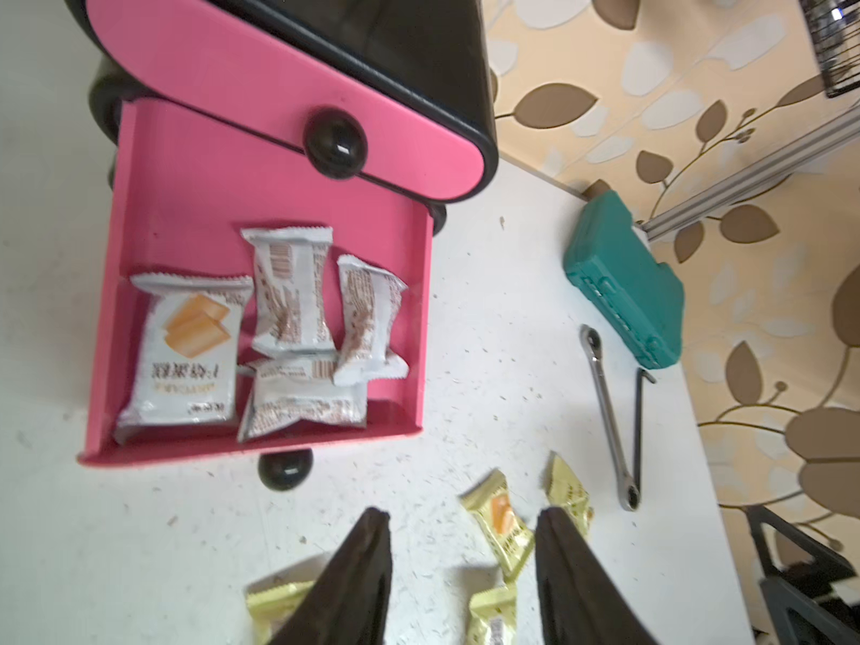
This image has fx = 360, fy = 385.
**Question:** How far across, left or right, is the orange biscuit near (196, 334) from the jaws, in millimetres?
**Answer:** 147 to the left

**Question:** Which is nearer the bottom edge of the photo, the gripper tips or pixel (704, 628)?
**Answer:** pixel (704, 628)

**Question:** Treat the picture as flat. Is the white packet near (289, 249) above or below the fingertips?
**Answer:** above

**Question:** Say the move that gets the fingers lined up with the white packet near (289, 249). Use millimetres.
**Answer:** 110 to the left, then 24 up

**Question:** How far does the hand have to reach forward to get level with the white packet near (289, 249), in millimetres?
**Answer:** 158

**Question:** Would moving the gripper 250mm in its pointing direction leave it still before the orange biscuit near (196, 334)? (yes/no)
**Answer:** no

